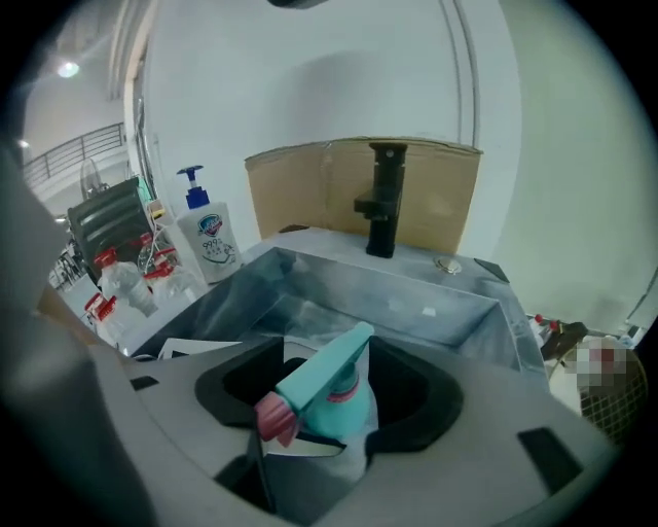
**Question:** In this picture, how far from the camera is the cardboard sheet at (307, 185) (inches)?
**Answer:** 14.5 inches.

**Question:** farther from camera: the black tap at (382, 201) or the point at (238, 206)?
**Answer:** The point at (238, 206).

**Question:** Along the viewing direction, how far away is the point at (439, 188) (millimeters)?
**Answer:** 239 millimeters.

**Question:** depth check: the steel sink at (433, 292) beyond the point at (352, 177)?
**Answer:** No.

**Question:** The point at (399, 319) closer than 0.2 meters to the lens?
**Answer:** No.

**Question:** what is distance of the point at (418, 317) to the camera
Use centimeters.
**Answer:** 24.0 centimeters.

